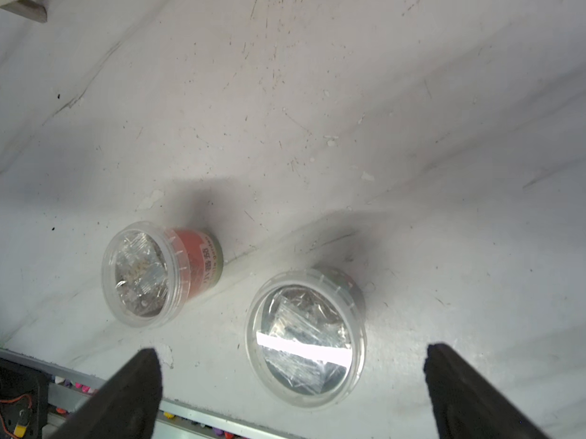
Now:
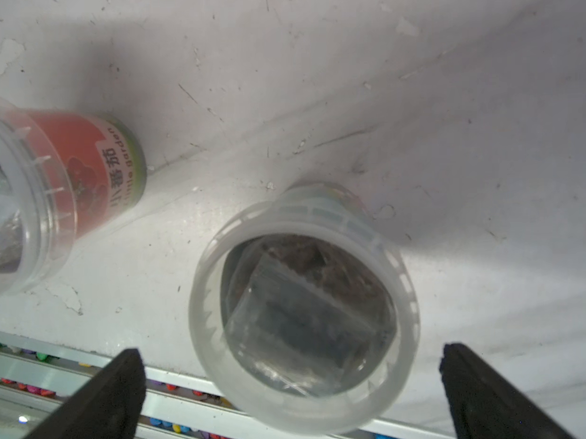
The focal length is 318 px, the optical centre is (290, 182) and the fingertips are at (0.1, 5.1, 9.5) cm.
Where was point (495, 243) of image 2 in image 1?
[443, 308]
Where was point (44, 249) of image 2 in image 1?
[173, 301]
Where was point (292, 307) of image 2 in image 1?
[298, 331]
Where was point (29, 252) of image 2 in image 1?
[167, 302]
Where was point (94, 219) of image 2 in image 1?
[194, 289]
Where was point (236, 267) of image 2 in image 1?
[268, 309]
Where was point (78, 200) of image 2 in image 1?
[191, 275]
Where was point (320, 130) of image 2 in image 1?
[324, 234]
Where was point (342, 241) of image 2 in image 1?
[320, 289]
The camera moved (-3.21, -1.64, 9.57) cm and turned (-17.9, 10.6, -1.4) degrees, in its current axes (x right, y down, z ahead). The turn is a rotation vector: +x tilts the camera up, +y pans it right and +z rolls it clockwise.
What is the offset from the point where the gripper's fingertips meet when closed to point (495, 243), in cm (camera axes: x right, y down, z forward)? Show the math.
Match in image 1: (443, 308)
Lens distortion: small
Without the rotation = (443, 308) rotated by (17.9, -10.6, 1.4) degrees = (366, 201)
Shift in x = 366 − 495 = -129 px
Pixels from centre = 366 − 290 = 76 px
Depth = (focal length × move right − pixels from centre × move ahead) / shift = (318 × (-3.21) − 76 × 9.57) / (-129) = (-1020.78 − 727.32) / (-129) = -1748.1 / (-129) = 13.6 cm
Right of the camera = (x − centre x) × depth / focal length = (495 − 290) × 13.6 / 318 = 8.8 cm
Down from the camera = (y − centre y) × depth / focal length = (243 − 182) × 13.6 / 318 = 2.6 cm
Offset = (right, down, depth) − fingertips = (8.8, 2.6, 13.6) − (0.1, 5.1, 9.5) = (8.7, -2.5, 4.1) cm
Between the fingers? no
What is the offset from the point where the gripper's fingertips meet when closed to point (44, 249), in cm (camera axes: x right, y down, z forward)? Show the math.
Match in image 1: (173, 301)
Lens distortion: small
Without the rotation = (173, 301) rotated by (17.9, -10.6, 1.4) degrees = (109, 198)
Shift in x = 109 − 44 = 65 px
Pixels from centre = 109 − 290 = -181 px
Depth = (focal length × move right − pixels from centre × move ahead) / shift = (318 × (-3.21) − (-181) × 9.57) / 65 = (-1020.78 − (-1732.17)) / 65 = 711.39 / 65 = 10.9 cm
Right of the camera = (x − centre x) × depth / focal length = (44 − 290) × 10.9 / 318 = -8.4 cm
Down from the camera = (y − centre y) × depth / focal length = (249 − 182) × 10.9 / 318 = 2.3 cm
Offset = (right, down, depth) − fingertips = (-8.4, 2.3, 10.9) − (0.1, 5.1, 9.5) = (-8.5, -2.8, 1.4) cm
Between the fingers? no
